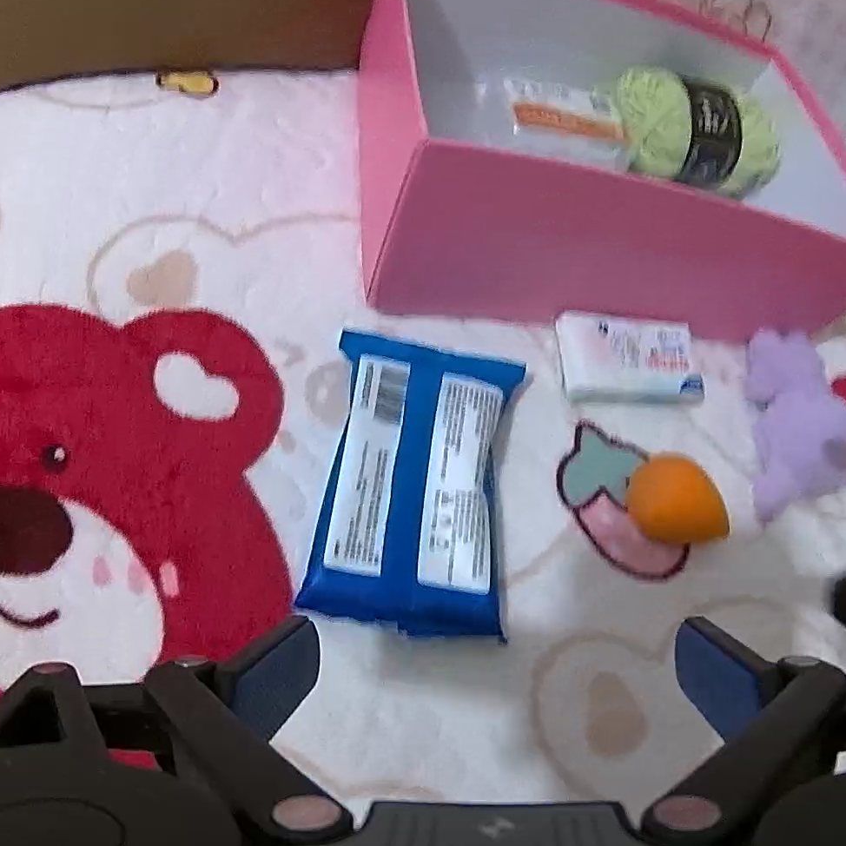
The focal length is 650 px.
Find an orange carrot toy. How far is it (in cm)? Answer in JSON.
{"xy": [678, 499], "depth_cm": 29.2}
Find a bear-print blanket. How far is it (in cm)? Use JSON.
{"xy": [79, 200], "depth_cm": 26.2}
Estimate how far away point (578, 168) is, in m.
0.218
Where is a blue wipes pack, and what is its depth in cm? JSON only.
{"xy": [418, 486], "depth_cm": 26.1}
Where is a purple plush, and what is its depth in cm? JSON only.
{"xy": [800, 426], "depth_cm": 33.6}
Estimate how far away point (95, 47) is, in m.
0.257
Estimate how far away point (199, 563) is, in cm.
23.2
